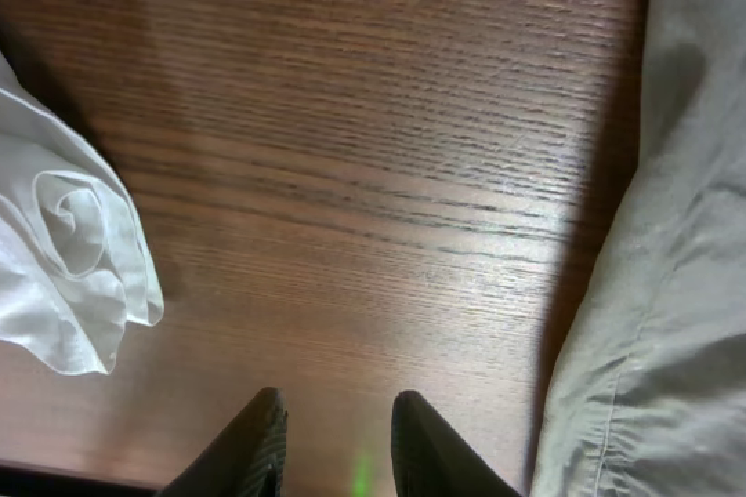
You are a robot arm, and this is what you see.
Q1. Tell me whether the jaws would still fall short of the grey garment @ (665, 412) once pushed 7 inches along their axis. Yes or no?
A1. No.

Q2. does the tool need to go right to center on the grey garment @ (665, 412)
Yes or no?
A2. Yes.

